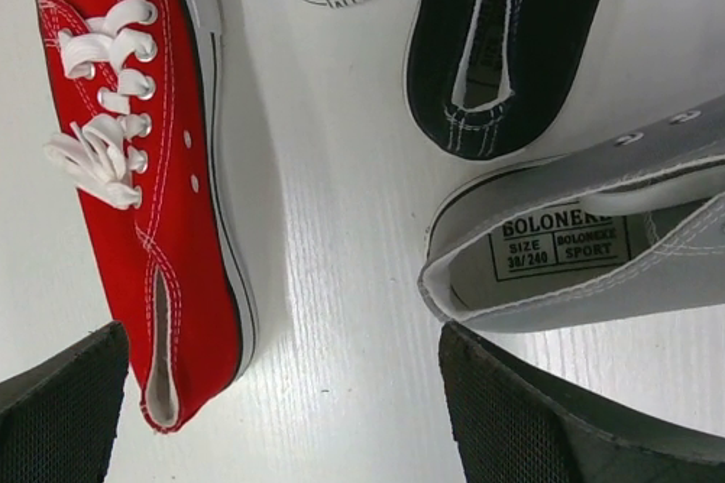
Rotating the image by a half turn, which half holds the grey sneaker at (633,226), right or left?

left

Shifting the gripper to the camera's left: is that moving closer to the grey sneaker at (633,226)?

no

